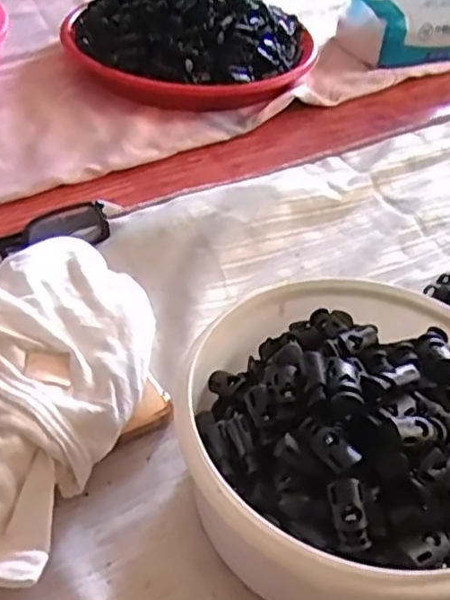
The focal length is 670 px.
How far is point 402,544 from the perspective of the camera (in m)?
0.257

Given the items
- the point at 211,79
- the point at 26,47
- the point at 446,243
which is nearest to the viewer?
the point at 446,243

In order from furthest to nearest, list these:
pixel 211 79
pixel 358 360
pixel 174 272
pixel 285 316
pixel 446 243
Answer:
1. pixel 211 79
2. pixel 446 243
3. pixel 174 272
4. pixel 285 316
5. pixel 358 360

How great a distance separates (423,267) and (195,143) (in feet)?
0.749

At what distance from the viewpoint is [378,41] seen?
697 mm

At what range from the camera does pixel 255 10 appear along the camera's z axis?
66.0 centimetres

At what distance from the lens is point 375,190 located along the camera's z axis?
542 mm

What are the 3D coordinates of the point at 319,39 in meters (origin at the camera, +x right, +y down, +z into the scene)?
(0.111, -0.308, 0.810)

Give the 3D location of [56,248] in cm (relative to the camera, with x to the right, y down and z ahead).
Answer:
(-9.8, -3.0, 38.7)

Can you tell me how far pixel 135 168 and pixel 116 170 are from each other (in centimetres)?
1.6

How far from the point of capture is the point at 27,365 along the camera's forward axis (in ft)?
1.068

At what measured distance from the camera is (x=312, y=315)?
13.79 inches

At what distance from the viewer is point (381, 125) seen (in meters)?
0.643

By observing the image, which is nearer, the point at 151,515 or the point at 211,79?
the point at 151,515

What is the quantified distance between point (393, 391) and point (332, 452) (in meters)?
0.042

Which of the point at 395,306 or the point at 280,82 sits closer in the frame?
the point at 395,306

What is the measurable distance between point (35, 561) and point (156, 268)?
21.8 centimetres

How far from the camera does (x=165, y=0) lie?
63.3 centimetres

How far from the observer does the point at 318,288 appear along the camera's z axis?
34.6 cm

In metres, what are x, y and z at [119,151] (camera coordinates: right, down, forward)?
(-0.088, -0.124, 0.559)

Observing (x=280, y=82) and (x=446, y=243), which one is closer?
(x=446, y=243)

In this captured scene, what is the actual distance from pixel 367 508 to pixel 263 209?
10.44 inches

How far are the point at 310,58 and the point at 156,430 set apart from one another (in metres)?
0.455
